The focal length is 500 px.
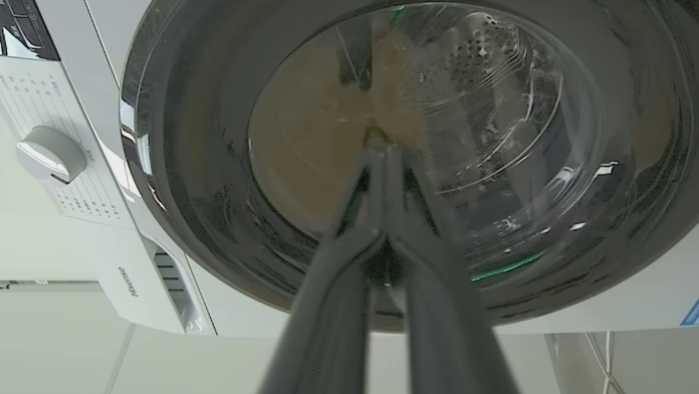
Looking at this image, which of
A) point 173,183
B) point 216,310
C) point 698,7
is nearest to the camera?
point 698,7

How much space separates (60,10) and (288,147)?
7.99 inches

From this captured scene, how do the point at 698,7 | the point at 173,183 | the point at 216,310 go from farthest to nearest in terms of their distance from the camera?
the point at 216,310, the point at 173,183, the point at 698,7

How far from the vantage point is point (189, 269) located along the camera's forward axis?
1.885 feet

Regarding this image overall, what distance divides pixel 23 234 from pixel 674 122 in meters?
1.370

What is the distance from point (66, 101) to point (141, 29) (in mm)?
139

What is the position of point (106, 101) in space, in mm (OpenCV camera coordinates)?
(-203, -81, 420)

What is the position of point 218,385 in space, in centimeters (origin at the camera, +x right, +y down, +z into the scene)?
(-32.8, 46.7, 133.1)

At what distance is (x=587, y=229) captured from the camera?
474 mm

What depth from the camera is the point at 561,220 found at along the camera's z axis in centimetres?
48.3

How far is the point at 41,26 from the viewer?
1.232 feet

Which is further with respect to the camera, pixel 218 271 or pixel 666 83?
pixel 218 271

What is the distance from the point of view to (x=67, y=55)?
390 millimetres

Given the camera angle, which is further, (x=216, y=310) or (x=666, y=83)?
(x=216, y=310)

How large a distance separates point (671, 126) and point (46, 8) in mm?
480

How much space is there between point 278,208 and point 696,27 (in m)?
0.368

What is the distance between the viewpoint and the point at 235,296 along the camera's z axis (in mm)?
593

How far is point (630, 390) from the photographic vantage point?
3.432 ft

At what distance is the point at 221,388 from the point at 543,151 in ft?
3.699

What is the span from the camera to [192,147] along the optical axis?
0.399m

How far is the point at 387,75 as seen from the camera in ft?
1.367

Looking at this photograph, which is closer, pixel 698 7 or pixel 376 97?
pixel 698 7

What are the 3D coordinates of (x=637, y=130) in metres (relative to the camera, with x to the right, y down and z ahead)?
(0.228, -0.053, 0.379)
